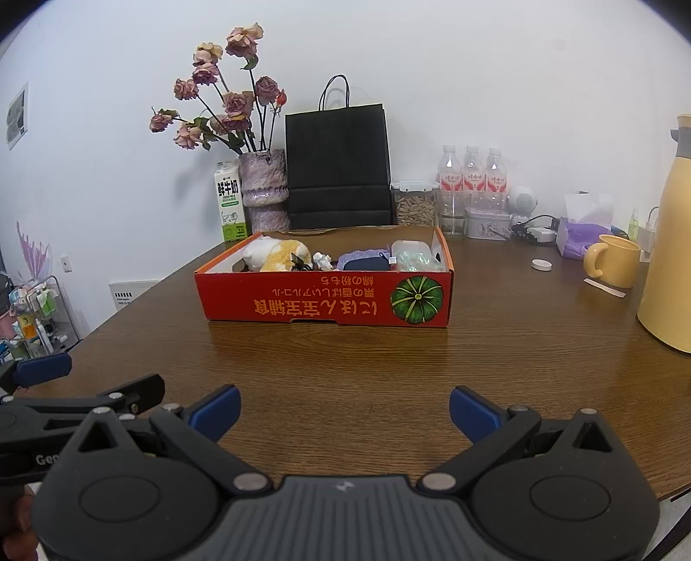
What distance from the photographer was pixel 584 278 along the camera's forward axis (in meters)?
0.470

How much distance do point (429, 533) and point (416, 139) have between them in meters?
0.875

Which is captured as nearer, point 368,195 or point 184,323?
point 184,323

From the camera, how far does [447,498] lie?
0.170 ft

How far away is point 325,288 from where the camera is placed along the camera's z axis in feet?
1.200

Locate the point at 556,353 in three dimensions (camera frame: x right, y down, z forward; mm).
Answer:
(233, 46, 299)

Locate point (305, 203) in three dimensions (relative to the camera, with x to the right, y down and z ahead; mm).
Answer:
(-103, -273, 775)

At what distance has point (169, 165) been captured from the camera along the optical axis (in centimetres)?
89.4

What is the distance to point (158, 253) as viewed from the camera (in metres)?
1.059

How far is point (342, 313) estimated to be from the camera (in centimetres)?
38.0

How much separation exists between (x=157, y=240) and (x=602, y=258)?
132.4cm

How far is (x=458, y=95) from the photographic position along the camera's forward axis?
2.176 ft

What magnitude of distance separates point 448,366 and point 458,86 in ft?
2.486

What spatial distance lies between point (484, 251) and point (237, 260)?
47.9 cm

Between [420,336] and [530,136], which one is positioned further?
[530,136]

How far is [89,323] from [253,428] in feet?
5.622

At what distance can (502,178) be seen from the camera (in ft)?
2.315

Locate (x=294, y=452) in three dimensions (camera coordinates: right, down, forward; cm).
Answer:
(-4.0, 10.7, 22.8)

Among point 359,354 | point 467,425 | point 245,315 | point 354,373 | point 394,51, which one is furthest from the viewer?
point 394,51

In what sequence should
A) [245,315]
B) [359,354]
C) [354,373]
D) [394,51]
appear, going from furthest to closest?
[394,51] > [245,315] > [359,354] > [354,373]

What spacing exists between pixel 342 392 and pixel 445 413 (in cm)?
9.4

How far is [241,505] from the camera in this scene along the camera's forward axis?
0.156 feet

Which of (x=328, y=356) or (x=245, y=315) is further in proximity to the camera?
(x=245, y=315)
